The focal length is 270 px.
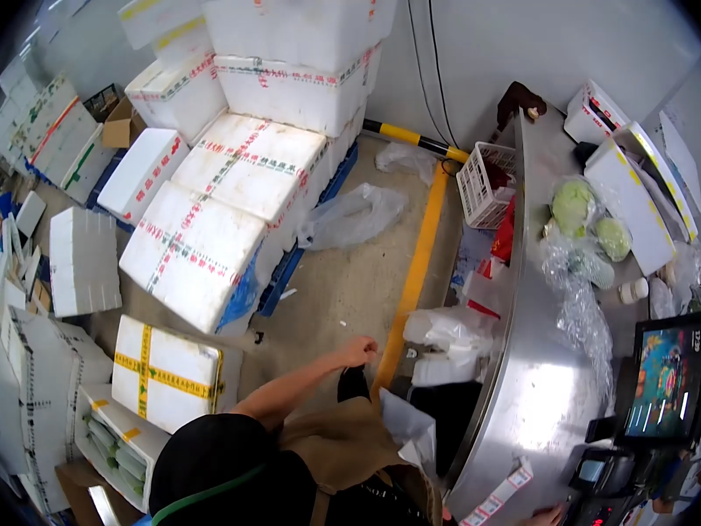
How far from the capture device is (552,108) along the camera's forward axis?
84.6cm

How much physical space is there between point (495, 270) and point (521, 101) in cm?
81.1

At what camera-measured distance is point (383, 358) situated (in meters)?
1.276

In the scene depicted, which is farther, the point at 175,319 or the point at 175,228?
the point at 175,319

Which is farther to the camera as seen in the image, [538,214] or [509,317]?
[538,214]

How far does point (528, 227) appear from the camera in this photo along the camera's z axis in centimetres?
60.6

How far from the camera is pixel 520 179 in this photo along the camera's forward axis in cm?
68.0

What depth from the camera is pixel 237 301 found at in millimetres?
890

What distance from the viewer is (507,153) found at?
3.926 ft

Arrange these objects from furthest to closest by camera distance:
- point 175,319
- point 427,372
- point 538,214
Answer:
point 175,319 > point 427,372 > point 538,214

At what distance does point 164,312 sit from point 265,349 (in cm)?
60.9

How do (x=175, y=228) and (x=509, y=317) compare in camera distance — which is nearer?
(x=509, y=317)

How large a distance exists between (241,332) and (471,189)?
4.285ft

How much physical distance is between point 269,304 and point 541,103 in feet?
5.175

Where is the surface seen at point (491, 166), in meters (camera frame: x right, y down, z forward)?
(0.751, -0.517, 1.239)

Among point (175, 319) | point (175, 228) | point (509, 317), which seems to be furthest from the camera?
point (175, 319)

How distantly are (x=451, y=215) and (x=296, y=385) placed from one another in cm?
136.5

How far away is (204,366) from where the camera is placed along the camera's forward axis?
2.979 feet

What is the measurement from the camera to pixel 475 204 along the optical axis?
3.947 ft

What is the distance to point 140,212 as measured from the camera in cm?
91.0

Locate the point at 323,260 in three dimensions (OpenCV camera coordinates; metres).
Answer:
(-0.146, -0.013, 1.447)

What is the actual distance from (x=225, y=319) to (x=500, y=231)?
126.3 centimetres

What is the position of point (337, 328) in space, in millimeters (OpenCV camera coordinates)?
(-63, 327, 1318)
